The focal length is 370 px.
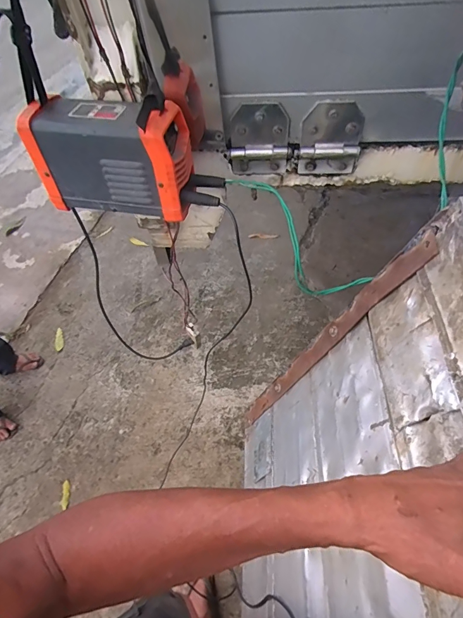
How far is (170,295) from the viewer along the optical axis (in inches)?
85.88

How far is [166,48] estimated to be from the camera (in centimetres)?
58.9

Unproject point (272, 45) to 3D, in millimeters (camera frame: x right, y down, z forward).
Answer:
(59, -383, 542)

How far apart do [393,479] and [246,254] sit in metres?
2.012

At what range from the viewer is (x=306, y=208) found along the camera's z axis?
233.6 centimetres

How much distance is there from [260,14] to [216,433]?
1.399m

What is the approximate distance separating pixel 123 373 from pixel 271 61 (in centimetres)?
163.3

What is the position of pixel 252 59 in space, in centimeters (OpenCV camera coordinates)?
(3.1, -37.2, 55.6)

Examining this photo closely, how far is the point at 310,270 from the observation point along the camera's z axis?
196.9cm

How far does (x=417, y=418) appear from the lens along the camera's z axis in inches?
17.44

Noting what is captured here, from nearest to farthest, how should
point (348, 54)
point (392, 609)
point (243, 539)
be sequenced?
point (243, 539) → point (392, 609) → point (348, 54)

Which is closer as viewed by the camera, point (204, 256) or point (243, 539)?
point (243, 539)

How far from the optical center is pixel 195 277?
2.229 metres

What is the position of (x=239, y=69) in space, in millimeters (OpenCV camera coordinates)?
(12, -365, 566)

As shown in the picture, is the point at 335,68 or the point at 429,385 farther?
the point at 335,68

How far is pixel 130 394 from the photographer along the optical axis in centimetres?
179.5

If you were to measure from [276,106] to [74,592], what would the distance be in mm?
671

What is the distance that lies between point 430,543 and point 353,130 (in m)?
0.615

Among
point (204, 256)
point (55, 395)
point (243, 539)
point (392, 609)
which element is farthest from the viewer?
point (204, 256)

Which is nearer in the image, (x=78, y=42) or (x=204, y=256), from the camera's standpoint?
(x=78, y=42)

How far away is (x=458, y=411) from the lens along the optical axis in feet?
1.292

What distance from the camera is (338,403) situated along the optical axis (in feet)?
2.019

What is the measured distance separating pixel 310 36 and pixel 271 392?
719mm
